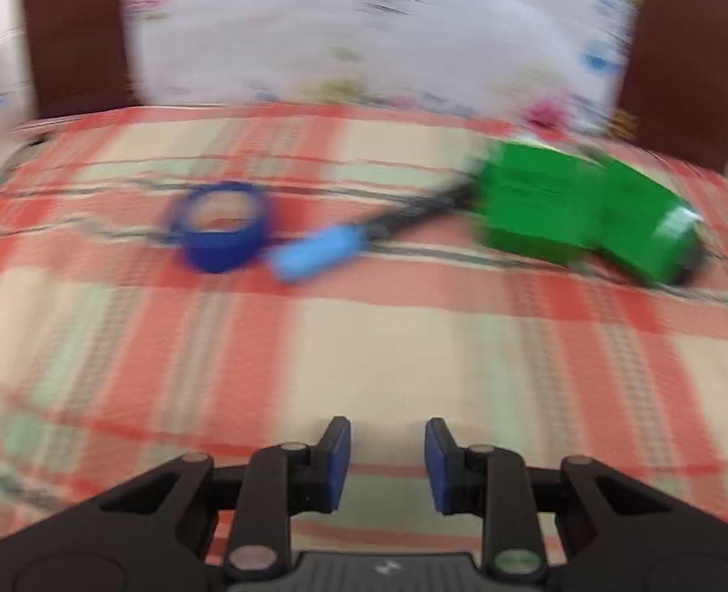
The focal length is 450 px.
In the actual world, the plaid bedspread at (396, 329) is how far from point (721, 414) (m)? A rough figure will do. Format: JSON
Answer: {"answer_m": 0.18}
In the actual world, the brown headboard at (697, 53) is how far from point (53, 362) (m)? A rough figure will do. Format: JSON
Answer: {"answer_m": 0.58}
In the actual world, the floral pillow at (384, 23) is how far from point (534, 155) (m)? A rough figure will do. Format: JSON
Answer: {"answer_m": 0.21}
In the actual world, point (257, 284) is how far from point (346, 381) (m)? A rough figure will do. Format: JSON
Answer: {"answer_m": 0.07}
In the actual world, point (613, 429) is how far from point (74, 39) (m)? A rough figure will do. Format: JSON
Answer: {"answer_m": 0.56}
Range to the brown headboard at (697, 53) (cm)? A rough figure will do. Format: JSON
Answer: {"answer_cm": 31}
